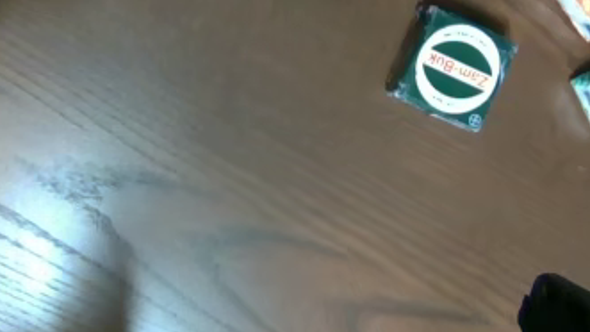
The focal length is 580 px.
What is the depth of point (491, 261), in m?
0.410
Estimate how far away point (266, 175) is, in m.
0.388
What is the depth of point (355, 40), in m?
0.381
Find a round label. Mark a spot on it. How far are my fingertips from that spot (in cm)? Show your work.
Where the fingertips would meet: pixel (232, 310), depth ≈ 9.5 cm
Round label: pixel (457, 61), depth ≈ 36.2 cm
Forward = object depth - fingertip depth = 36.2 - 9.5 = 26.7 cm
Right of the fingertips ≈ 13.8 cm
Down from the fingertips ≈ -6.1 cm
Straight-line distance = √(forward² + right² + down²) = √(26.7² + 13.8² + (-6.1)²) = 30.7 cm
